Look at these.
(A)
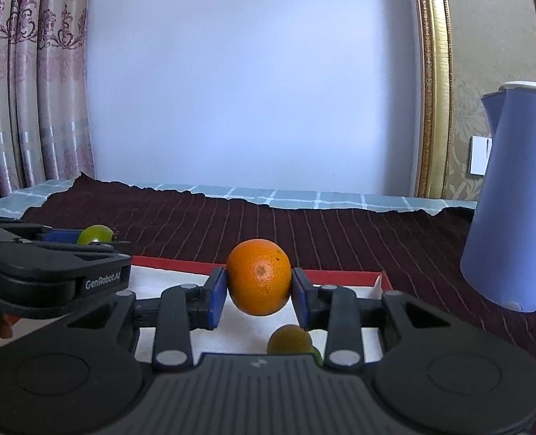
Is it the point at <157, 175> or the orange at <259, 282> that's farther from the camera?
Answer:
the point at <157, 175>
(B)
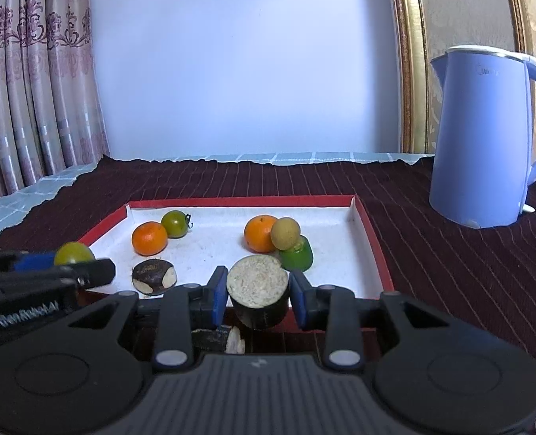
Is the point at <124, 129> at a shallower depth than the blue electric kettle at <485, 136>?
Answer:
no
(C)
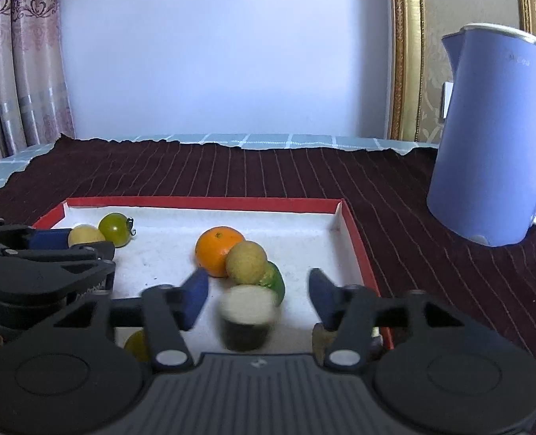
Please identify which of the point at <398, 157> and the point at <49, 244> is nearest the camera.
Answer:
the point at <49, 244>
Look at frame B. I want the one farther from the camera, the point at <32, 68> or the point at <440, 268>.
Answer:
the point at <32, 68>
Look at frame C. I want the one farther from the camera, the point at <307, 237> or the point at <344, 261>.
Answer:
the point at <307, 237>
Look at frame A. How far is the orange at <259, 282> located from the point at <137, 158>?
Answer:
103.6 cm
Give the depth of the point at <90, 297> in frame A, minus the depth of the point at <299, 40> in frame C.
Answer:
-57.7 cm
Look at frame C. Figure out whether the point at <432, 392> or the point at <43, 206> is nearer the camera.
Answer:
the point at <432, 392>
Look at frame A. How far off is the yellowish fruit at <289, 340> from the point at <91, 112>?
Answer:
124.1 cm
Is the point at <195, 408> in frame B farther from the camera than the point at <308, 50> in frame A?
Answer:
no
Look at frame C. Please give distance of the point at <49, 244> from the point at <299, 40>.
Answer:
76.2 cm
